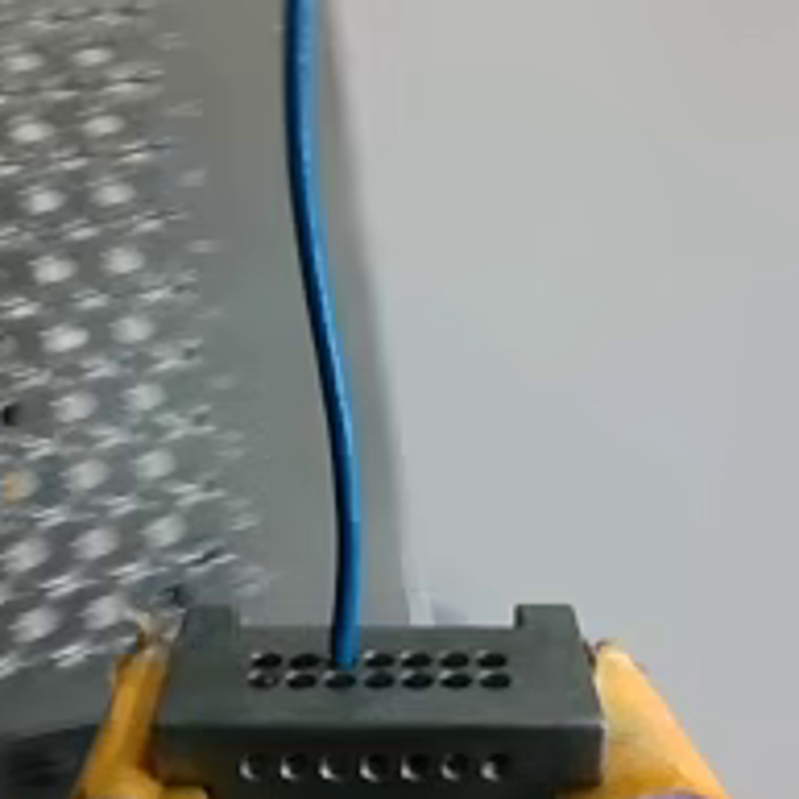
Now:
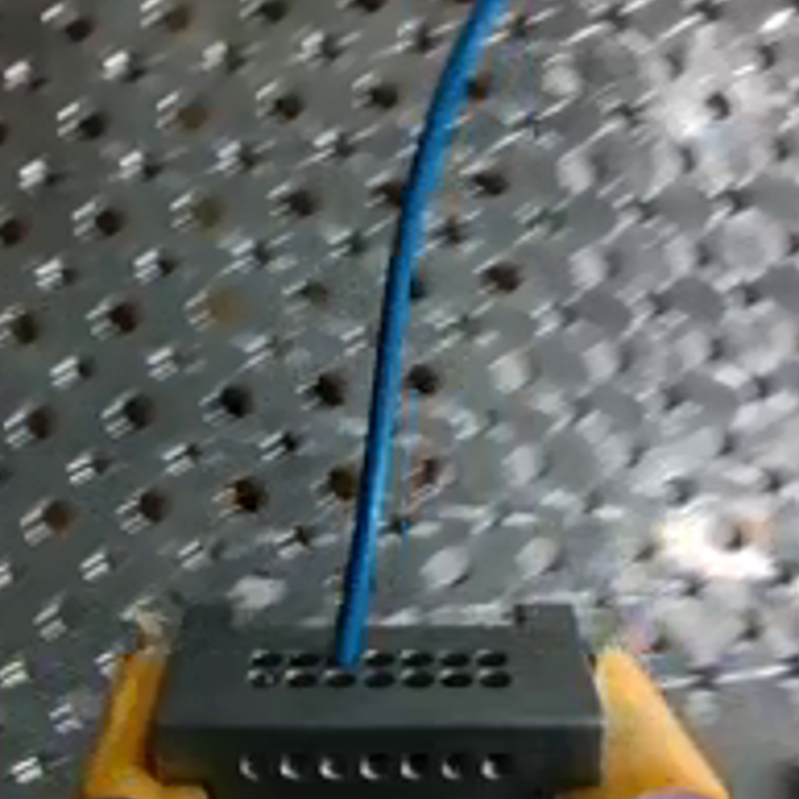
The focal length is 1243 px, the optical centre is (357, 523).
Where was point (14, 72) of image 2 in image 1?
out of view
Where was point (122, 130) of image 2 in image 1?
out of view
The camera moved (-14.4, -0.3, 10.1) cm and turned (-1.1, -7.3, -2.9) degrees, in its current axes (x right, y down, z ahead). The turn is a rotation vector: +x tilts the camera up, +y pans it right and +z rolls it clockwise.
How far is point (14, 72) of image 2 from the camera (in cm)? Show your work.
Same point in image 1: out of view, so can't triangulate
Estimated depth ≈ 25.2 cm
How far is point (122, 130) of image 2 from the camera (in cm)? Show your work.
Same point in image 1: out of view, so can't triangulate
Estimated depth ≈ 25.3 cm
